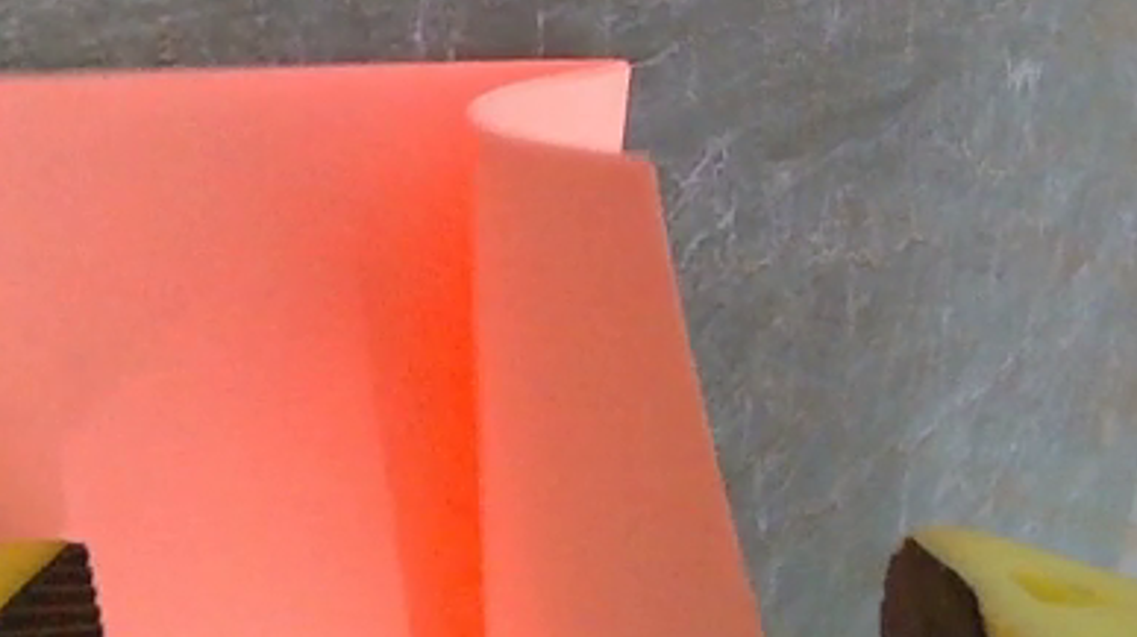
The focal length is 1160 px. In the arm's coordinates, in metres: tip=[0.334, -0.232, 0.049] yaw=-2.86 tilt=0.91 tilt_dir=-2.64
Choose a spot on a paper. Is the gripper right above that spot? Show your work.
Paper: at (318, 344)
Where the gripper would land: (241, 474)
Error right in the picture ≈ 0.011 m
Error up in the picture ≈ 0.009 m
Picture right, in the arm's axes = (cos(yaw), sin(yaw)) = (cos(-2.86), sin(-2.86)) = (-0.961, -0.278)
Picture up, in the arm's axes = (-sin(yaw), cos(yaw)) = (0.278, -0.961)
Move = error right * picture right + error up * picture up = 0.011 * (-0.961, -0.278) + 0.009 * (0.278, -0.961) = (-0.008, -0.012) m
New position = tip + move = (0.334, -0.232) + (-0.008, -0.012) = (0.326, -0.244) m
Distance to move = sqrt((-0.008)^2 + (-0.012)^2) = 0.014 m
Lined up (within 0.02 m)? 0.014 < 0.02, so yes
